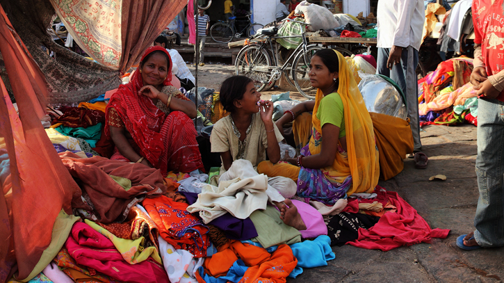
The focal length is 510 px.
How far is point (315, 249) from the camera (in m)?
2.590
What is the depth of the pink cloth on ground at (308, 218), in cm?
285.0
